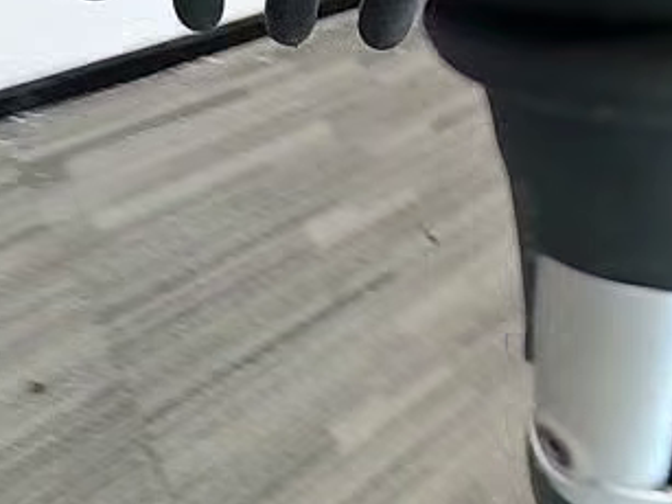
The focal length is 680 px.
> Find the depth of the point at <416, 213>.
A) 163.9 cm
B) 39.2 cm
C) 80.2 cm
C) 80.2 cm
> Find the depth of the point at <31, 47>.
A) 55.1 cm
B) 113.4 cm
C) 26.7 cm
A) 55.1 cm
> Find the depth of the point at <395, 437>.
A) 70.5 cm
B) 152.4 cm
A) 70.5 cm
> Find the depth of the point at <635, 491>.
A) 13.0 cm
B) 8.6 cm
B) 8.6 cm
